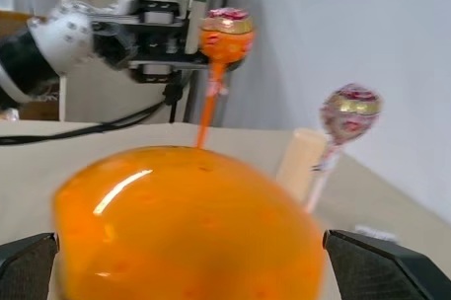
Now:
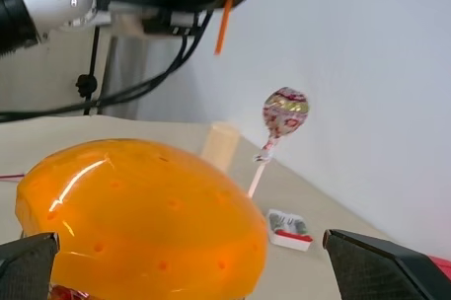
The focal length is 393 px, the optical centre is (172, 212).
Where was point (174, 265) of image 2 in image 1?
[202, 293]
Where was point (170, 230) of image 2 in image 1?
[201, 251]
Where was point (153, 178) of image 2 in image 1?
[191, 191]
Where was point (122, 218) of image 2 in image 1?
[149, 236]
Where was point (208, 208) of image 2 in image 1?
[251, 227]
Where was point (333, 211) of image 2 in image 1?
[436, 227]
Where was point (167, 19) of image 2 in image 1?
moved
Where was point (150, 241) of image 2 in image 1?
[177, 263]
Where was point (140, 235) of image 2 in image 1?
[166, 256]
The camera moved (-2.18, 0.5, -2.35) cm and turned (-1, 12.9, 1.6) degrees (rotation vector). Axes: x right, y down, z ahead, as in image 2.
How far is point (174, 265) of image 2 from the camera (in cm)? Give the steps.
Same point in image 1: (202, 293)
Lens distortion: small
With the camera's turn undone = (202, 293) rotated by (1, -12.9, -1.6) degrees = (115, 287)
Parallax in x = 115 − 174 = -59 px
Pixels from centre = 115 − 172 = -57 px
Depth = (focal length × move right − pixels from centre × move ahead) ÷ parallax = (393 × (-2.18) − (-57) × (-2.35)) ÷ (-59) = (-856.74 − 133.95) ÷ (-59) = -990.69 ÷ (-59) = 16.8 cm
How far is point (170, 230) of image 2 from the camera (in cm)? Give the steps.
Same point in image 1: (201, 251)
Lens distortion: small
With the camera's turn undone = (201, 251) rotated by (1, -12.9, -1.6) degrees = (113, 245)
Parallax in x = 113 − 170 = -57 px
Pixels from centre = 113 − 172 = -59 px
Depth = (focal length × move right − pixels from centre × move ahead) ÷ parallax = (393 × (-2.18) − (-59) × (-2.35)) ÷ (-57) = (-856.74 − 138.65) ÷ (-57) = -995.39 ÷ (-57) = 17.5 cm
